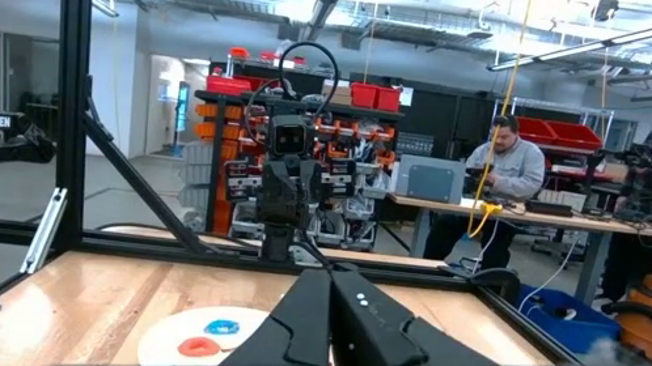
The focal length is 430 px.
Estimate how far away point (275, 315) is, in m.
0.07
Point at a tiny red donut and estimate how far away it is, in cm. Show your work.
Pixel: (198, 347)
Edge pixels: (178, 347), (219, 347)
Apparent span = 219 − 178 = 41 px
Real span ≈ 4.2 cm
Depth = focal length × real span ÷ apparent span = 430 × 4.2 ÷ 41 = 44.0 cm
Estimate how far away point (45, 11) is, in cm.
423.8
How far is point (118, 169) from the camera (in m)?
0.68
